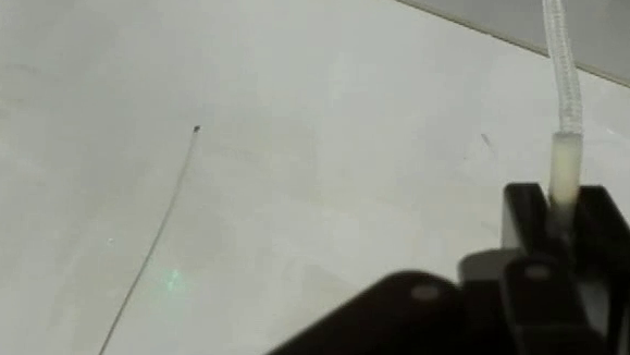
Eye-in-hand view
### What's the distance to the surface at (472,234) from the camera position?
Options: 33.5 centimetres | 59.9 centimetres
59.9 centimetres

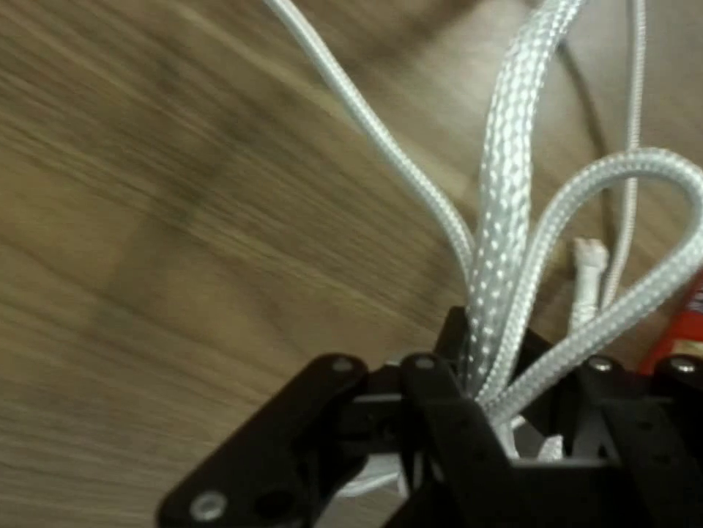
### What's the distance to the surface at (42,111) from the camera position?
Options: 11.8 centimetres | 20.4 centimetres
20.4 centimetres

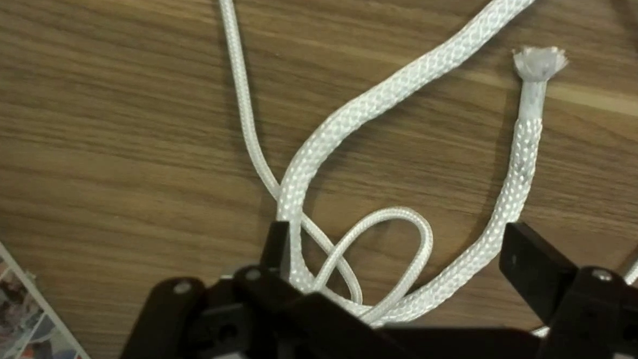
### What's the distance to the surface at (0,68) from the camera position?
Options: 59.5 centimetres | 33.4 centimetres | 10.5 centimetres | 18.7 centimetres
18.7 centimetres

